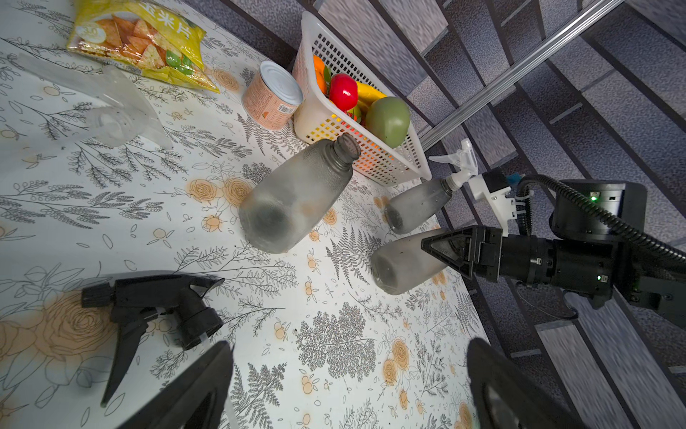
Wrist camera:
<question>Let's figure out how wide the bottle at (294, 197) is.</question>
<answer>6.6 centimeters wide.</answer>
<question>Give me the longest visible dimension of the bottle at (294, 197).</question>
<answer>15.9 centimeters.</answer>
<question>depth of the bottle at (294, 197)</question>
<answer>Somewhere near 23.5 centimeters.</answer>
<question>Okay, the tin can versus the black spray nozzle at (137, 295): which one's closer to the camera?</question>
<answer>The black spray nozzle, I think.</answer>
